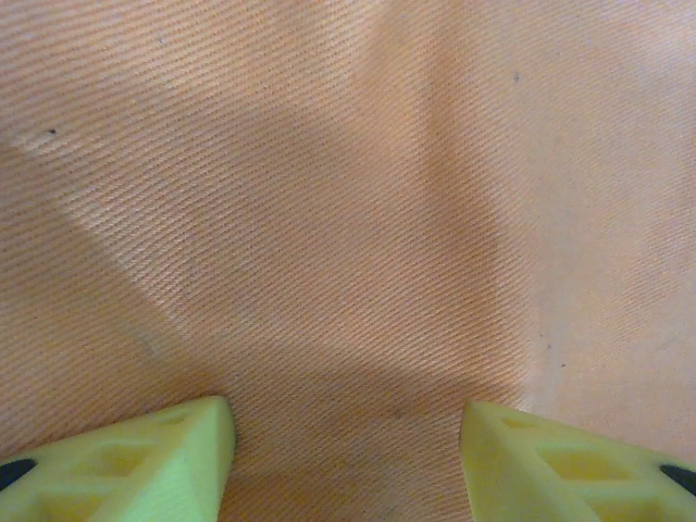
The range from the camera to point (653, 196) is 4.9 inches.
Point (474, 239) appears at a camera distance of 4.1 inches.
The camera sees point (282, 104) at a depth of 3.3 inches.
Comparing point (331, 235) with point (600, 388), the nearer to the camera is point (331, 235).
The z-distance from the camera to point (301, 357) is 3.8 inches.
The estimated depth of point (470, 302) from the camera is 4.1 inches.
